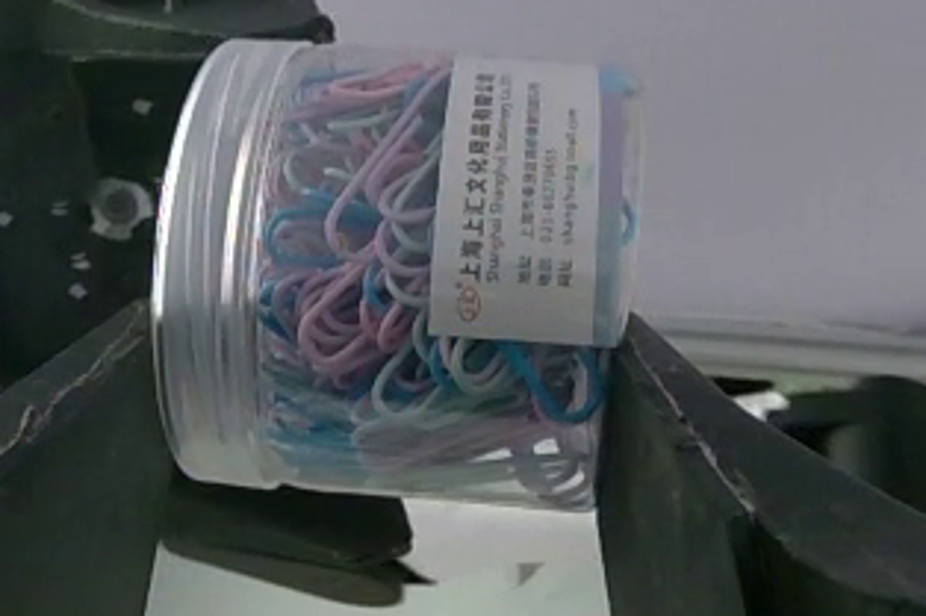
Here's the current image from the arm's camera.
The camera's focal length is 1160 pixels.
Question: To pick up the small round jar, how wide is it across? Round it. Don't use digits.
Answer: Two inches.

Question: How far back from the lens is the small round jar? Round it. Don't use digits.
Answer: Five inches.

